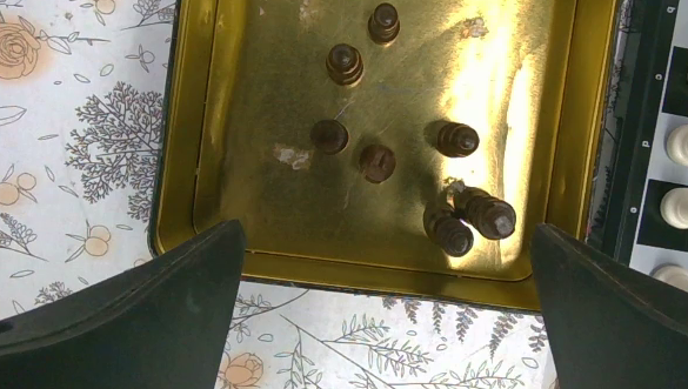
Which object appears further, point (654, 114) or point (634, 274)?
point (654, 114)

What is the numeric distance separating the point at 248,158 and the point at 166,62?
0.059 meters

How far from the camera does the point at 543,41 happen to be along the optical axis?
0.230m

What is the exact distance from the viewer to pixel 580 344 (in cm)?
10.6

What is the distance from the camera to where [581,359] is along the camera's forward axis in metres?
0.106

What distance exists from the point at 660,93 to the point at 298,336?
20.7 cm

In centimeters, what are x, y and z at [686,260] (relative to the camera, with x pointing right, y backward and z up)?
(16.3, -22.5, -3.2)

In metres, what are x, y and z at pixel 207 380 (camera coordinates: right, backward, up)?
(-0.032, -0.125, -0.044)

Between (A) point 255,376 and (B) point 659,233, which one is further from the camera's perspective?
(A) point 255,376

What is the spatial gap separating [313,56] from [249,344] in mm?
142

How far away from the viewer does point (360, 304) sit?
0.251m

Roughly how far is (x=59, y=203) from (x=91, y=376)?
19.9 cm

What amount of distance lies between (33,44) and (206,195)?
0.353 feet

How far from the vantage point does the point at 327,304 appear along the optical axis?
0.824 ft

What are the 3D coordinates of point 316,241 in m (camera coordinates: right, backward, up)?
(-0.012, -0.244, -0.022)

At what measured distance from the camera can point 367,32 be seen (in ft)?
0.762

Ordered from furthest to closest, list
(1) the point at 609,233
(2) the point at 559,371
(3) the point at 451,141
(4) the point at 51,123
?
(4) the point at 51,123 → (1) the point at 609,233 → (3) the point at 451,141 → (2) the point at 559,371

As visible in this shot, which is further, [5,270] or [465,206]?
[5,270]

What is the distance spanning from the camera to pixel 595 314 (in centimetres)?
9.8

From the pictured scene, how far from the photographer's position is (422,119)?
236 mm

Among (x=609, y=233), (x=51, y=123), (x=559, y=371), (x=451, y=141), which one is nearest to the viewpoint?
(x=559, y=371)

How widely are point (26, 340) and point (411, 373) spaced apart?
0.685 ft

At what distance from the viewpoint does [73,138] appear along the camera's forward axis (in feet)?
0.815
